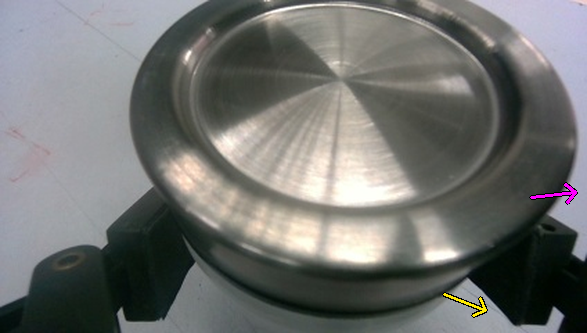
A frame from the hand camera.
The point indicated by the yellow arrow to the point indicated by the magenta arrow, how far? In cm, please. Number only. 8.8
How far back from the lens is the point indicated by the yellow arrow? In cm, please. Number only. 12.6
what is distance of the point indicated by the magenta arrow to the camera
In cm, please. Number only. 15.7
